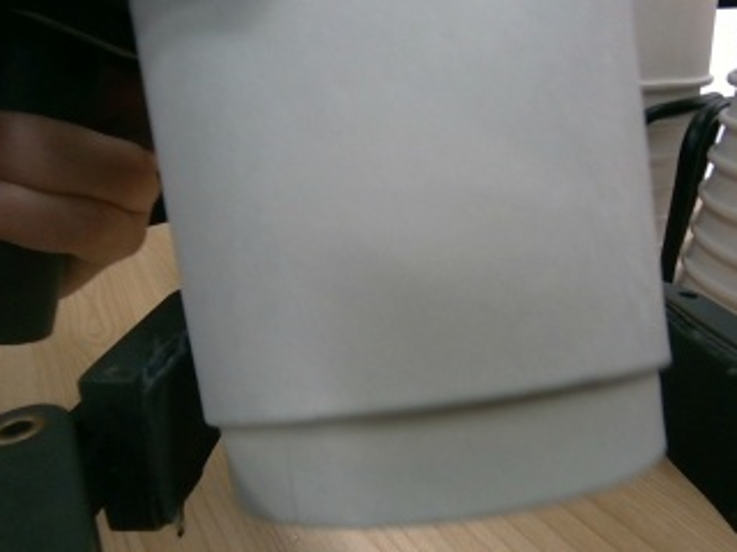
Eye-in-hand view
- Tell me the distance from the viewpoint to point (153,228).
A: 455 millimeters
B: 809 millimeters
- A
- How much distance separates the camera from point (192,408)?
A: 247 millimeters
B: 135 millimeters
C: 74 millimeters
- C
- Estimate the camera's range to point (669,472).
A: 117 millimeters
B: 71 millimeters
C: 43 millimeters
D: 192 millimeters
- D
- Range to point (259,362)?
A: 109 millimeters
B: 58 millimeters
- B
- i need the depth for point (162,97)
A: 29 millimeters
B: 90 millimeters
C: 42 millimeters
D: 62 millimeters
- D
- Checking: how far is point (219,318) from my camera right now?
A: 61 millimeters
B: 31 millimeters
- A
